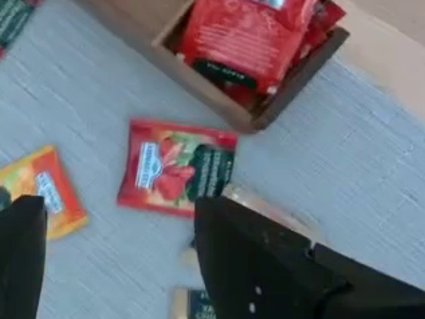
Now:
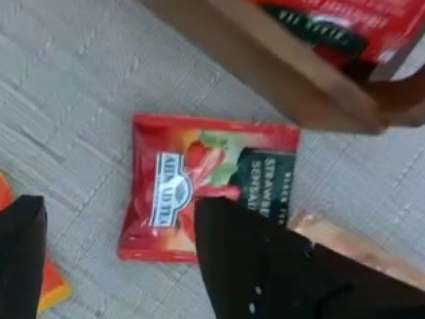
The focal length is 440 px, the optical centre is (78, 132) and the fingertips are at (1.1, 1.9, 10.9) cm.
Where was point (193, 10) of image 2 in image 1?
[157, 62]
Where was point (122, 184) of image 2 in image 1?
[123, 161]
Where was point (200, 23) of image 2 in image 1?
[165, 68]
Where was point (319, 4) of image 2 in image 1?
[225, 60]
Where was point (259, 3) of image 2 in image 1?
[192, 59]
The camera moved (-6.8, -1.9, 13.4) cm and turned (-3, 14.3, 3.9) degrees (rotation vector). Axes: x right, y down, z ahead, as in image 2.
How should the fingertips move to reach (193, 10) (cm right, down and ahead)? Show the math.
Same point in image 1: (157, 62)
Lens distortion: small
With the camera's turn undone = (157, 62) rotated by (3, -14.3, -3.9) degrees = (41, 38)
Shift in x = 41 - 193 = -152 px
Pixels from centre = 41 - 78 = -37 px
Depth = (focal length × move right - pixels from centre × move ahead) / shift = (440 × (-6.8) - (-37) × 13.4) / (-152) = (-2992 - (-495.8)) / (-152) = -2496.2 / (-152) = 16.4 cm
Right of the camera = (x - centre x) × depth / focal length = (193 - 78) × 16.4 / 440 = 4.3 cm
Down from the camera = (y - centre y) × depth / focal length = (10 - 132) × 16.4 / 440 = -4.5 cm
Offset = (right, down, depth) - fingertips = (4.3, -4.5, 16.4) - (1.1, 1.9, 10.9) = (3.2, -6.4, 5.5) cm
Between the fingers? no
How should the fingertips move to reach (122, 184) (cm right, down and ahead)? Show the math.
Same point in image 1: (123, 161)
Lens distortion: small
With the camera's turn undone = (123, 161) rotated by (3, -14.3, -3.9) degrees = (14, 139)
Shift in x = 14 - 122 = -108 px
Pixels from centre = 14 - 78 = -64 px
Depth = (focal length × move right - pixels from centre × move ahead) / shift = (440 × (-6.8) - (-64) × 13.4) / (-108) = (-2992 - (-857.6)) / (-108) = -2134.4 / (-108) = 19.8 cm
Right of the camera = (x - centre x) × depth / focal length = (122 - 78) × 19.8 / 440 = 2.0 cm
Down from the camera = (y - centre y) × depth / focal length = (184 - 132) × 19.8 / 440 = 2.3 cm
Offset = (right, down, depth) - fingertips = (2.0, 2.3, 19.8) - (1.1, 1.9, 10.9) = (0.9, 0.4, 8.9) cm
Between the fingers? no
